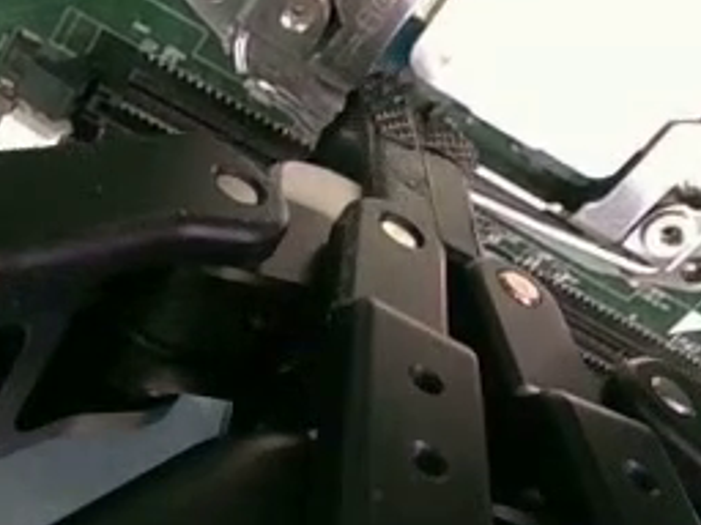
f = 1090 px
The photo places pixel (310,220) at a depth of 0.12 m.
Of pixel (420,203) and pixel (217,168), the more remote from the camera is pixel (420,203).
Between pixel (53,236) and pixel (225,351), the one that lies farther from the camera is pixel (225,351).
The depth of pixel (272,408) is 0.10 m.
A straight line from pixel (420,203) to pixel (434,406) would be 0.05 m long.
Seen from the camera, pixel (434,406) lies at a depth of 0.09 m.
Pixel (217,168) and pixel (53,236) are 0.03 m apart.
